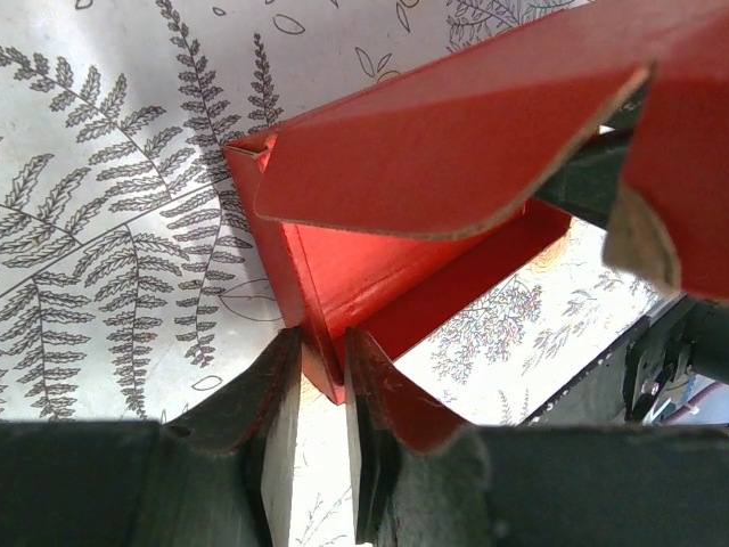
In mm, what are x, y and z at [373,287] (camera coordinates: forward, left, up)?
(176, -3, -5)

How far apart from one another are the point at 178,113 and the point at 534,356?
22.5cm

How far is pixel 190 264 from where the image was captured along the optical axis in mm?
133

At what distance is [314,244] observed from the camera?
152mm

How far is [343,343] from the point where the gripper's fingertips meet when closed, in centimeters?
2.2

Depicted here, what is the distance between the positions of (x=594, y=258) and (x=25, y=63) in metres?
0.278

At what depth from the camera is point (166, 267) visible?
12.9cm

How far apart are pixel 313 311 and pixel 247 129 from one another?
0.176 ft

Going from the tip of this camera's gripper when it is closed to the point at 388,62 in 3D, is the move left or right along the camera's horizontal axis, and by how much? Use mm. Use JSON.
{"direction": "right", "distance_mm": 19}

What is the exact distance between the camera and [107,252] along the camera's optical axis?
118mm

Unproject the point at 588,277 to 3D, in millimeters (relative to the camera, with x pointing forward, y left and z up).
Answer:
(289, -129, -2)

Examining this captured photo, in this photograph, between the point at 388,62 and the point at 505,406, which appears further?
the point at 505,406

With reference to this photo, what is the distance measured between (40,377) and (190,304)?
4.1 centimetres

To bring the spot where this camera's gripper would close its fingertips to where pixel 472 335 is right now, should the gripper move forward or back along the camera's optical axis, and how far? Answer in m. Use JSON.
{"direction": "forward", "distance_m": 0.081}

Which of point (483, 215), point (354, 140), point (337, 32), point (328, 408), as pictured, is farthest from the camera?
point (328, 408)

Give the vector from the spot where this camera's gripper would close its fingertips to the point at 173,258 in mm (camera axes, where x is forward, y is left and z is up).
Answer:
(-19, 40, 25)

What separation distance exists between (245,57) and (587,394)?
1.005ft

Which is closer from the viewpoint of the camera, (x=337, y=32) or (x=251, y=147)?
(x=251, y=147)

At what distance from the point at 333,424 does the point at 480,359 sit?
0.087 meters

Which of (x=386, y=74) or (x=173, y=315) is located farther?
(x=386, y=74)

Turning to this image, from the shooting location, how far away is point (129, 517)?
0.032 meters

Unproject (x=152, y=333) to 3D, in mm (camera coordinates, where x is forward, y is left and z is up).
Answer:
(131, 59, -17)

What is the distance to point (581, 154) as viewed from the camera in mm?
144

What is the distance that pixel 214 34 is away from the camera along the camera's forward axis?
0.397 feet

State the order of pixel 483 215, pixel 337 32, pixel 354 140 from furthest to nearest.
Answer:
pixel 337 32, pixel 354 140, pixel 483 215

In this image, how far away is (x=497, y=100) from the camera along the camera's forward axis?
0.077m

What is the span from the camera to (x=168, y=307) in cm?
13.2
